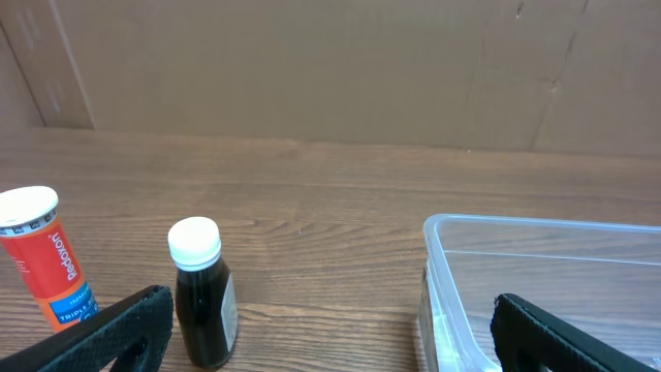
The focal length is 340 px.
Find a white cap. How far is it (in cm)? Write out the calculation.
Pixel: (193, 237)
Edge pixels: (190, 217), (199, 269)
Size in pixels = √((199 - 190)² + (269 - 217)²) = 53 px
Actual size ≈ 3.4 cm
Depth = focal length × actual size / size in pixels = 340 × 3.4 / 53 = 21.8 cm
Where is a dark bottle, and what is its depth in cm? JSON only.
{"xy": [205, 303], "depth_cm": 21.2}
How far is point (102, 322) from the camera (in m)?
0.07
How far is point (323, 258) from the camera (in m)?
0.35
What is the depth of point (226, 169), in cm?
50.9
